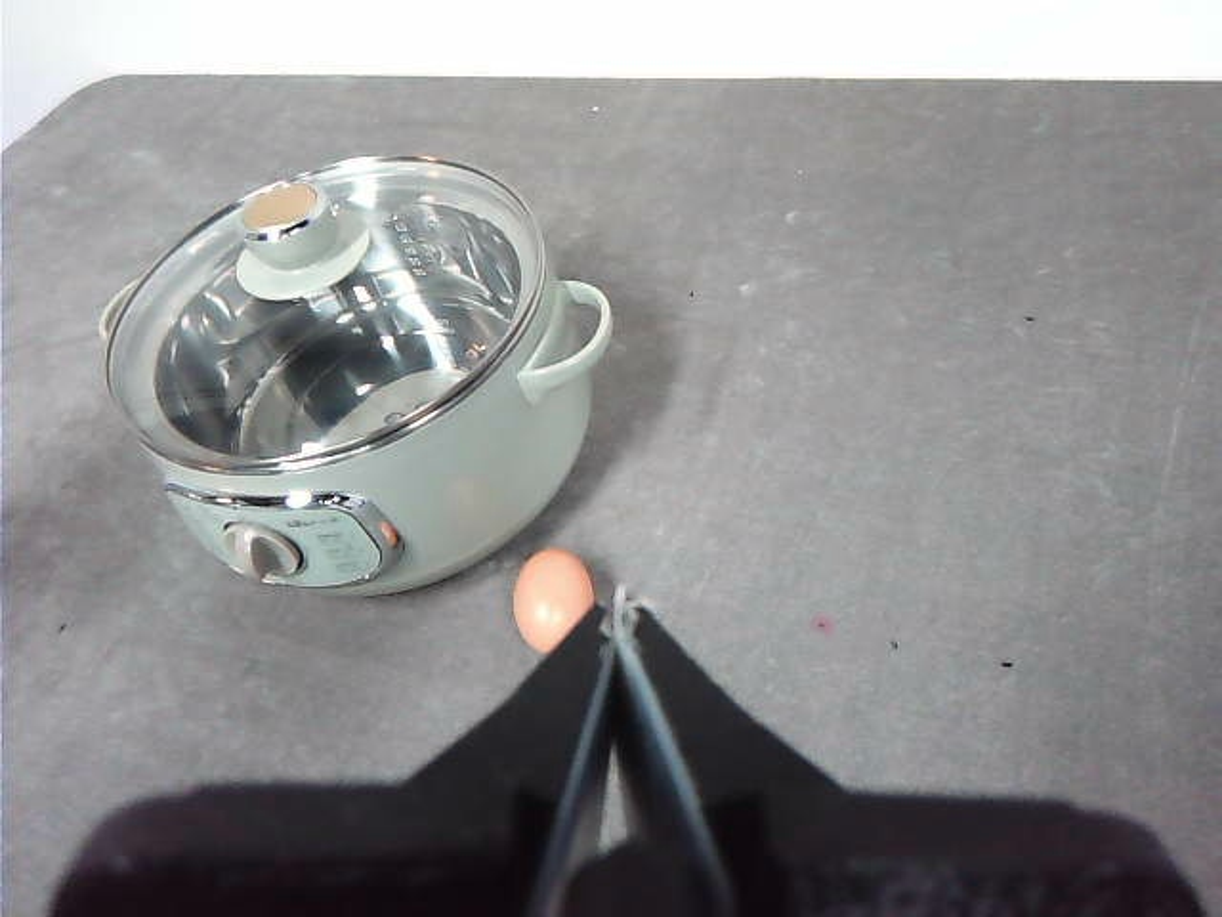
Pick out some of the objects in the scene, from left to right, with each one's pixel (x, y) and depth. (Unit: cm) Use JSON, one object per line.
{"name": "glass lid", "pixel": [338, 308], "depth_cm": 54.3}
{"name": "light green electric pot", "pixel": [359, 375], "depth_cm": 57.2}
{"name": "brown egg", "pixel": [554, 589], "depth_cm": 44.4}

